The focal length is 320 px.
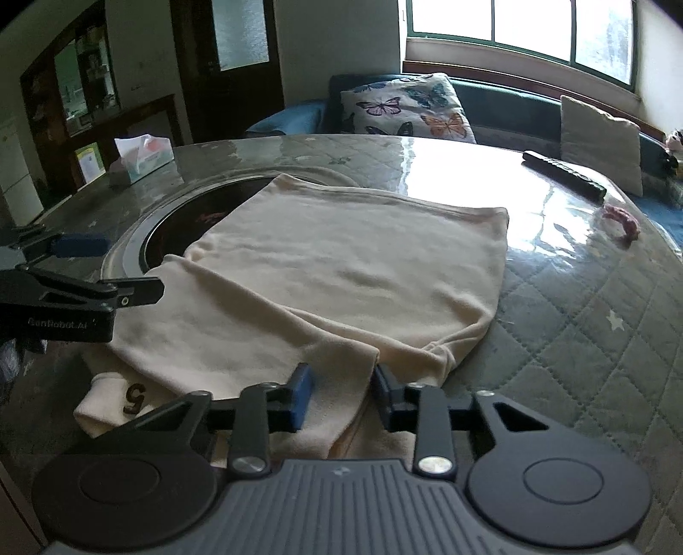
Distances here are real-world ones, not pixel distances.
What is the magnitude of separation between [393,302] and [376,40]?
1.956m

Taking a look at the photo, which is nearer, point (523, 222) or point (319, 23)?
point (523, 222)

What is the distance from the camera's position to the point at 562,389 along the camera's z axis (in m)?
0.160

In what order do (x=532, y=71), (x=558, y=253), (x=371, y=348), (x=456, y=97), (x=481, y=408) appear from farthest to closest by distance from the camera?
1. (x=532, y=71)
2. (x=456, y=97)
3. (x=558, y=253)
4. (x=371, y=348)
5. (x=481, y=408)

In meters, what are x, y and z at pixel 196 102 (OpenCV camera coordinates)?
(-1.171, -1.555, 2.009)

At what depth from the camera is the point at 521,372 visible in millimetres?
174

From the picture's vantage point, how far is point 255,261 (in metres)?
0.272

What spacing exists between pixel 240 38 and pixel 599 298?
2.814 meters

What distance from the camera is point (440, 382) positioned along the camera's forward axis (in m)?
0.162

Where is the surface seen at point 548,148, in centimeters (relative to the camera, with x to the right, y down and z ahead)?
(120.1, -86.1, 141.3)

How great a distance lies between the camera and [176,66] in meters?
1.710

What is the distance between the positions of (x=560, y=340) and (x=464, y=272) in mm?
93

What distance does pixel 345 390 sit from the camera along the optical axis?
0.449 feet

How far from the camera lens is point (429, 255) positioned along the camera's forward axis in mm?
254

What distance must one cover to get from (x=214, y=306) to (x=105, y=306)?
3.16 inches

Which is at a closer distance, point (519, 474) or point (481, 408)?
point (519, 474)

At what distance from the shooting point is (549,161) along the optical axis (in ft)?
1.399

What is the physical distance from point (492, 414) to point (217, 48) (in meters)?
2.865

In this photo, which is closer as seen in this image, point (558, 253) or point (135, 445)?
point (135, 445)

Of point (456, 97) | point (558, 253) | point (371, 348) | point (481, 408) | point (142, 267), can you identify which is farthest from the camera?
point (456, 97)

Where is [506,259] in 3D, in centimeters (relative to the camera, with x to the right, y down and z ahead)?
(14.7, -3.3, 25.6)

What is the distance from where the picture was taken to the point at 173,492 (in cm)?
4.4

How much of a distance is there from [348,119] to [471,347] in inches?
62.09
